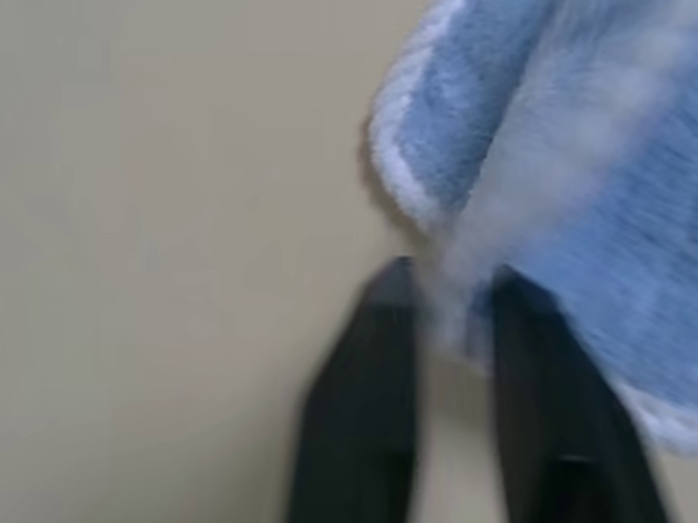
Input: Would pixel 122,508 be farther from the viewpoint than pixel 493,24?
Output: Yes
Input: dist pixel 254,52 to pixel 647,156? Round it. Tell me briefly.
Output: About 0.11 m, straight-line.
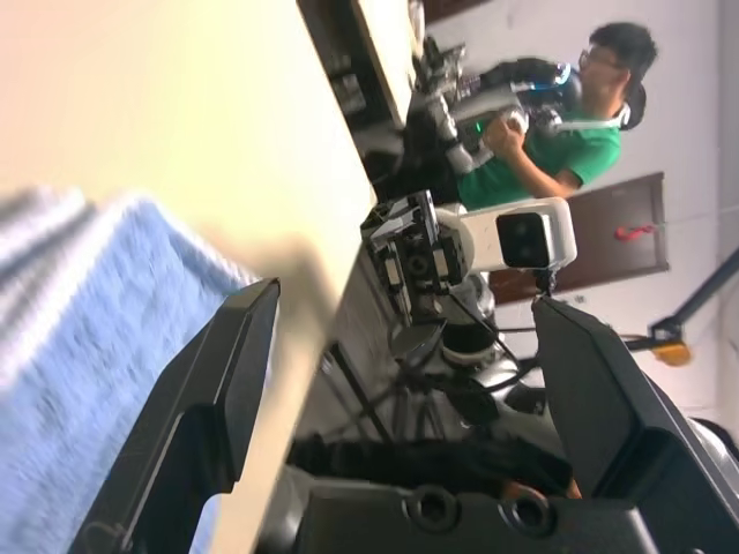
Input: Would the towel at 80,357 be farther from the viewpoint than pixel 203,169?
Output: No
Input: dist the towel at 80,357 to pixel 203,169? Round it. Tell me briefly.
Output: About 0.17 m, straight-line.
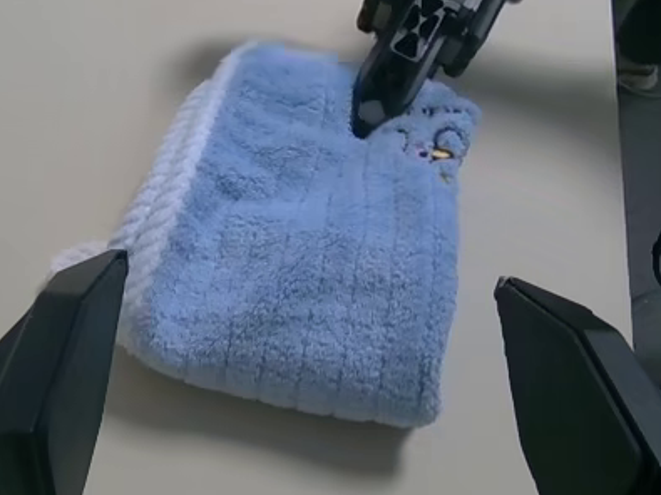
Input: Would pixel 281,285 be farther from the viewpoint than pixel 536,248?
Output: No
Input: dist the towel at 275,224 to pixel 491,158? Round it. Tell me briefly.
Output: About 0.15 m, straight-line.
